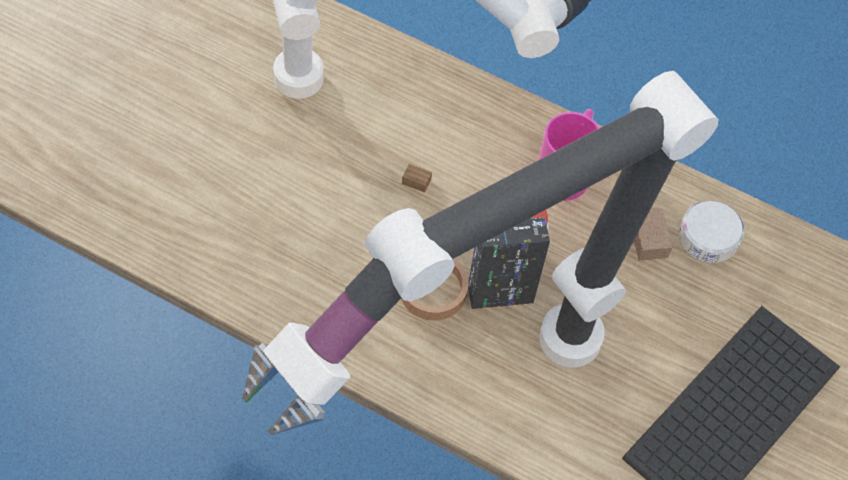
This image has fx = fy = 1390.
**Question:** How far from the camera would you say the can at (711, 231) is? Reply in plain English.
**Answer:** The range from the camera to the can at (711, 231) is 6.3 ft.

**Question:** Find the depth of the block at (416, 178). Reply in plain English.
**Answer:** Looking through the camera, the block at (416, 178) is about 6.4 ft away.

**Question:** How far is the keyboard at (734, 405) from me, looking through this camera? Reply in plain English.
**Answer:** The photo places the keyboard at (734, 405) at a depth of 5.9 ft.

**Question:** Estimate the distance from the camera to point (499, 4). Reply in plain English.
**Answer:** The distance between the lens and point (499, 4) is 5.7 ft.

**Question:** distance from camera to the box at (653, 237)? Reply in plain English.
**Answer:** The distance from the camera to the box at (653, 237) is 6.2 ft.

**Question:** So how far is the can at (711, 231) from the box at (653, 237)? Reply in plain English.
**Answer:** In the real scene, the can at (711, 231) and the box at (653, 237) are separated by 0.3 ft, point to point.

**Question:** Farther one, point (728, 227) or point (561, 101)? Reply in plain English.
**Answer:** When point (728, 227) and point (561, 101) are compared by camera distance, the farther is point (561, 101).

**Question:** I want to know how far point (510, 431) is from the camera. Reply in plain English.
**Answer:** Looking through the camera, point (510, 431) is about 5.9 ft away.

